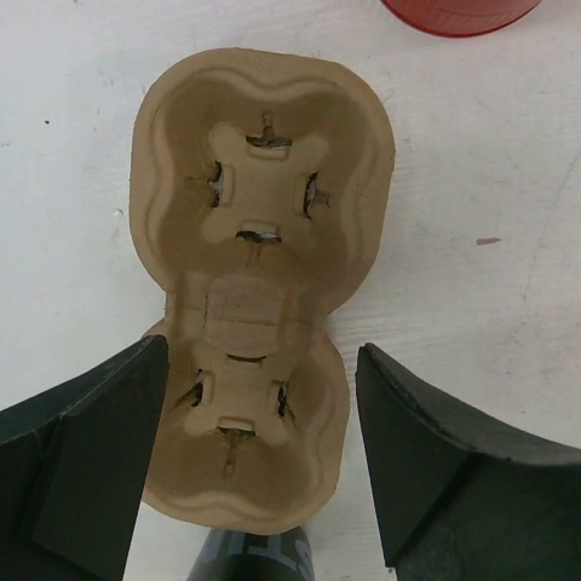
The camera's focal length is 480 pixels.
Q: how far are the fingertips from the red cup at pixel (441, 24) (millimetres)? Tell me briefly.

The gap between the jaw tips and the red cup at pixel (441, 24) is about 184mm.

